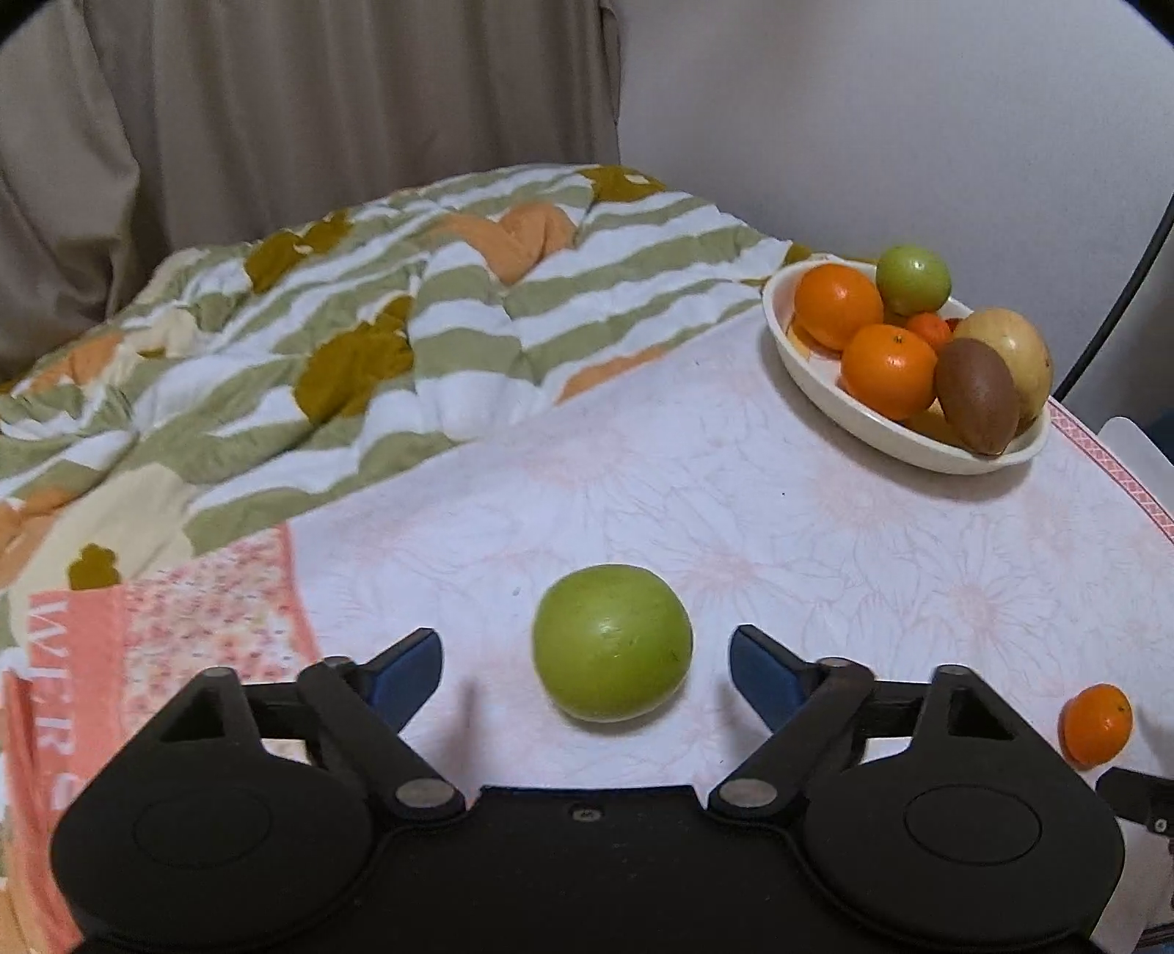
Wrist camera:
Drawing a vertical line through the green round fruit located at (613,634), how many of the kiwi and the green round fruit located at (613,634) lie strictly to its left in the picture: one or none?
none

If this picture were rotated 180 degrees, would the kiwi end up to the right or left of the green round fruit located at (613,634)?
left

